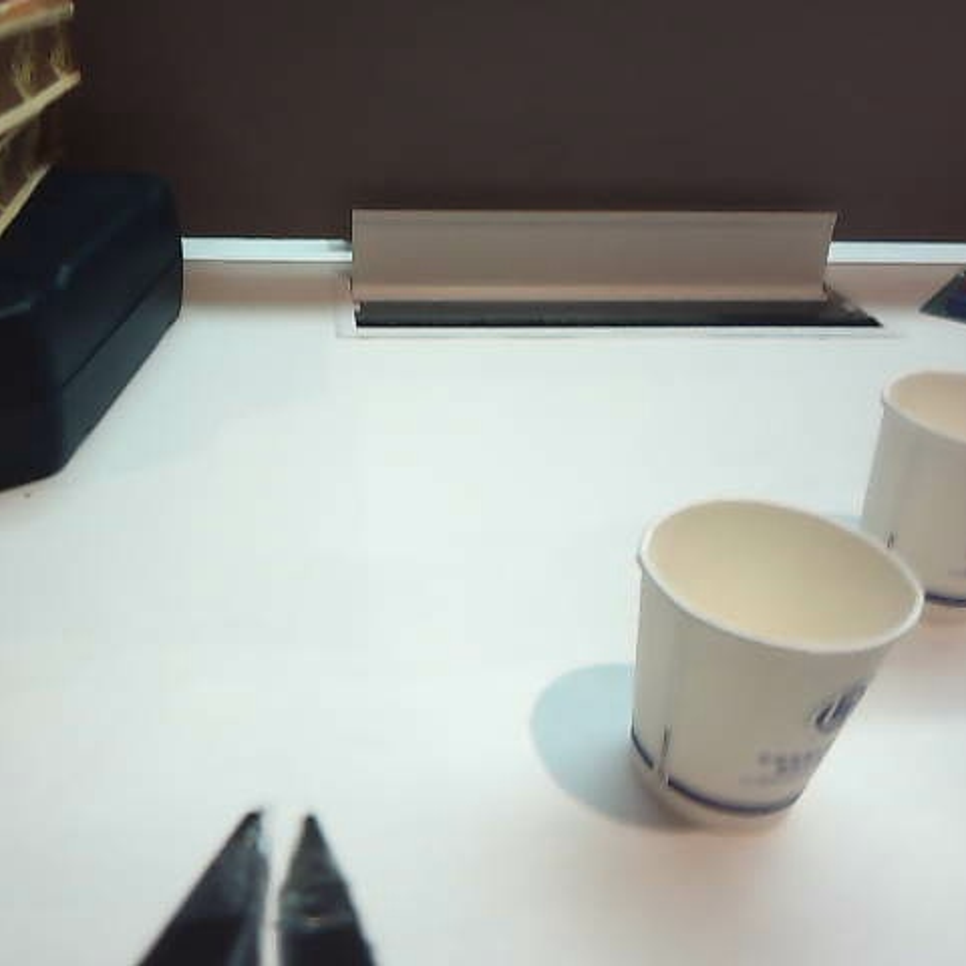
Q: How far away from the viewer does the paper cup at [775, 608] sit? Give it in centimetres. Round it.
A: That's 30 cm.
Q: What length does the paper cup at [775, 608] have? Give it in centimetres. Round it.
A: I'd guess 10 cm.
